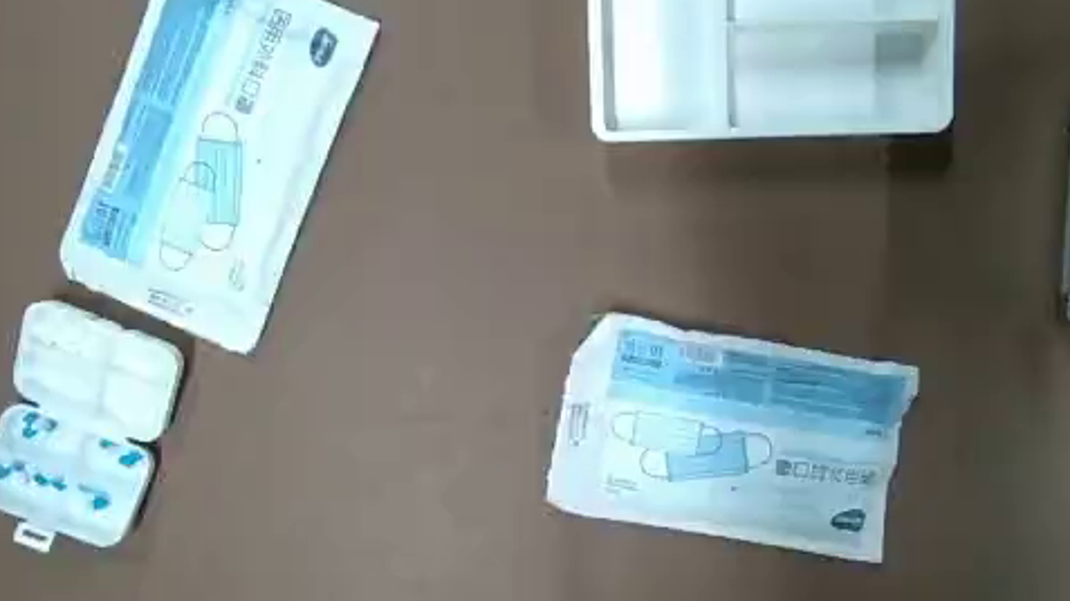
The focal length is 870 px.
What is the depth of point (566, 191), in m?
0.603
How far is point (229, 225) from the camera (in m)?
0.597
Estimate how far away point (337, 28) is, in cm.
58.6
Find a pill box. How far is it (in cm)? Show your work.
Position in the image: (68, 467)
Opposite edges: (42, 549), (110, 322)
Span in the image = sqrt((110 - 42)^2 + (549 - 322)^2) = 237 px
Physical span ≈ 17.4 cm
Distance from the camera = focal length * physical span / span in the image = 870 * 17.4 / 237 = 63.9 cm
